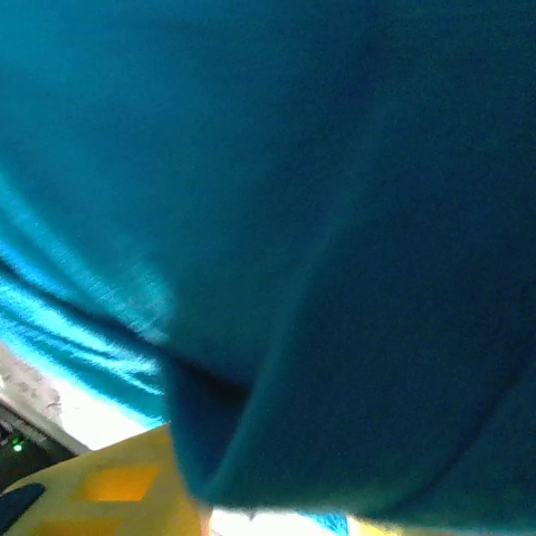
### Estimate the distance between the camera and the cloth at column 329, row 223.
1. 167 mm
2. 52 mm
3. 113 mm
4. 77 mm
4

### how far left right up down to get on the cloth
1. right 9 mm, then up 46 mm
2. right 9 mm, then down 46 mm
1

